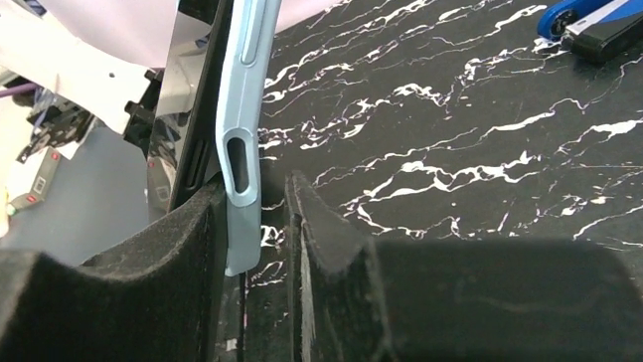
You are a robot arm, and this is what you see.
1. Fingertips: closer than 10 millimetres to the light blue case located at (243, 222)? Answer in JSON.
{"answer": false}
